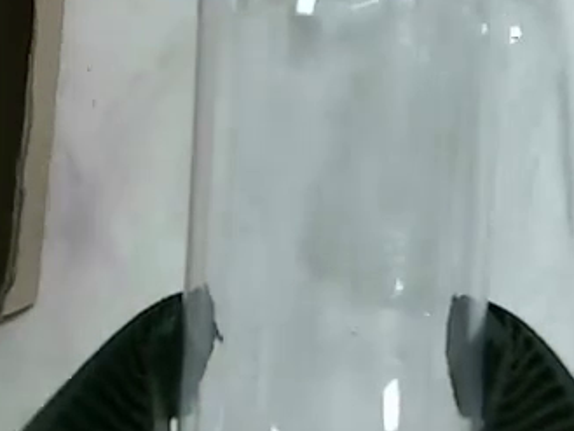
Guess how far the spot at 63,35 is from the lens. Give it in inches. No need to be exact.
Close to 10 inches.
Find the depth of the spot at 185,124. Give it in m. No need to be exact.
It's 0.25 meters away.
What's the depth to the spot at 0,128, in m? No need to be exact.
Depth: 0.25 meters.
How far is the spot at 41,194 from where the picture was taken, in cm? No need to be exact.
Looks like 24 centimeters.
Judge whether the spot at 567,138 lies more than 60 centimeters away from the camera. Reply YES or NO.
NO
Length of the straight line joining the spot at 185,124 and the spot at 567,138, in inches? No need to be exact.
roughly 5 inches
